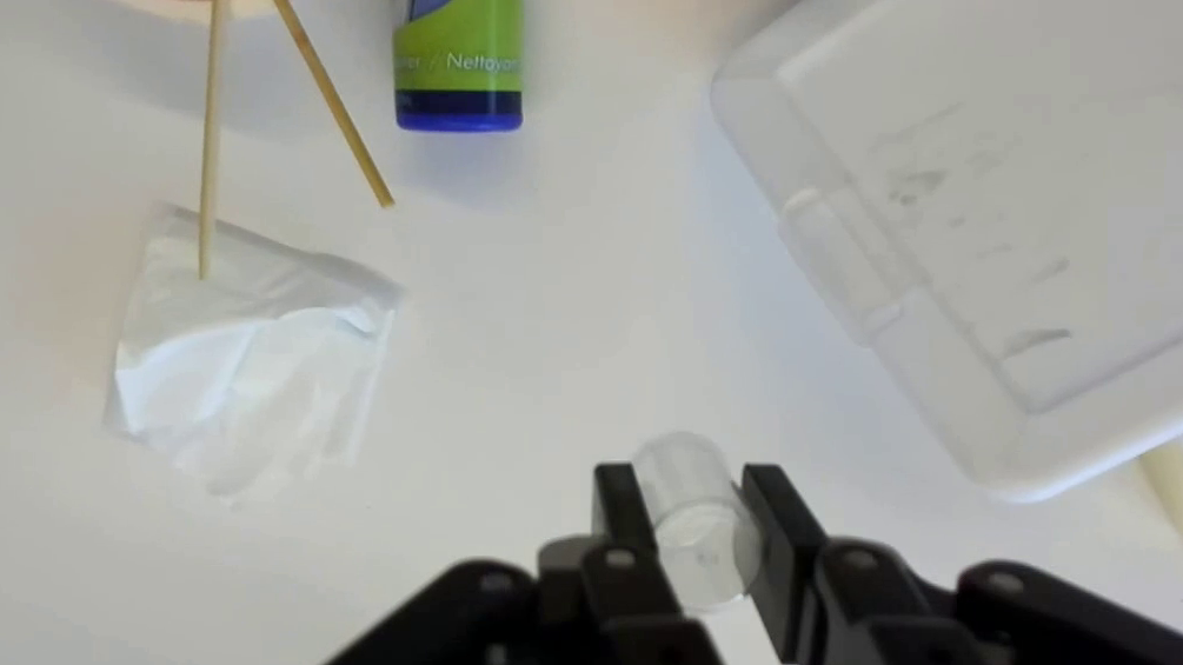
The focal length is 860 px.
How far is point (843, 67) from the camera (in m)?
0.345
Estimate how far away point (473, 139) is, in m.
0.368
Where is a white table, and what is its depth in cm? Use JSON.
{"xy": [502, 376], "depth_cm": 40.5}
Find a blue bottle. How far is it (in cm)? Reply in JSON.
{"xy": [460, 84], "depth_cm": 31.6}
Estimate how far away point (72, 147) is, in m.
0.381
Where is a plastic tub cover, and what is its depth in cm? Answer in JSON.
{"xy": [1065, 235], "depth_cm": 30.1}
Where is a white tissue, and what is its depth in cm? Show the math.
Pixel: (253, 340)
Opposite edges: (121, 328), (369, 405)
Span in the image = sqrt((369 - 121)^2 + (405 - 328)^2) = 260 px
Real span: about 11.3 cm
Depth = focal length * real span / span in the image = 860 * 11.3 / 260 = 37.4 cm
